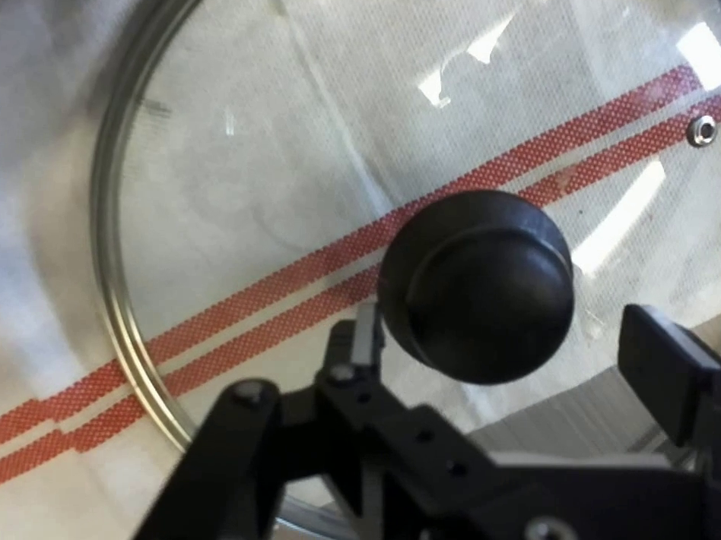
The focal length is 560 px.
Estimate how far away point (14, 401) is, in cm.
21.1
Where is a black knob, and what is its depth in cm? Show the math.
Pixel: (475, 272)
Edges: (395, 237), (566, 332)
Apparent size = sqrt((566 - 395)**2 + (332 - 237)**2) = 196 px
Physical size ~ 5.7 cm
Depth = focal length * physical size / apparent size = 560 * 5.7 / 196 = 16.3 cm
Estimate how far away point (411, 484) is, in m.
0.088
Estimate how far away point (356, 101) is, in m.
0.187
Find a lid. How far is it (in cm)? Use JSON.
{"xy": [316, 111], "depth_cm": 18.7}
